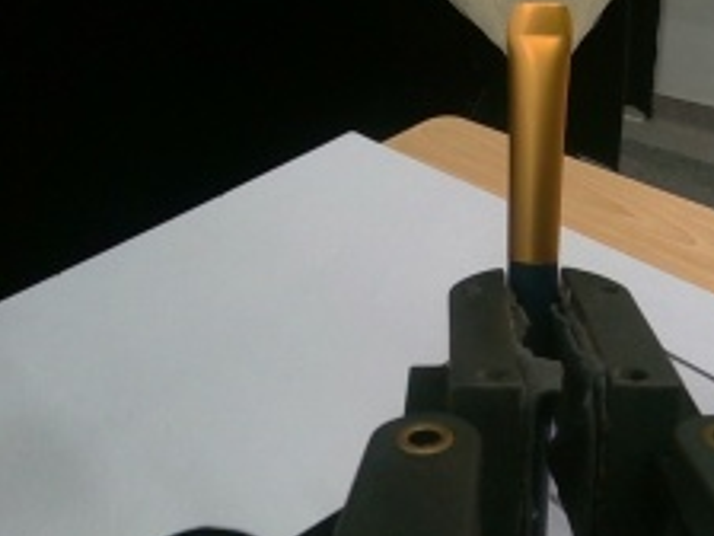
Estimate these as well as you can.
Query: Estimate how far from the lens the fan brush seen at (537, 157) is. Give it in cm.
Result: 8.8
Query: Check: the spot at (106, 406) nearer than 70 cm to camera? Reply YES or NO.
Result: YES
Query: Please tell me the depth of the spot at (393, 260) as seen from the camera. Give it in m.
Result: 0.431
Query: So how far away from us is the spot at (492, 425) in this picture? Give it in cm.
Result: 7.5
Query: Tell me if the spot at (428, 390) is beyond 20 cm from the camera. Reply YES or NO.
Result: NO
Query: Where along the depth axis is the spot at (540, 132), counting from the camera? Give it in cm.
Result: 8.6
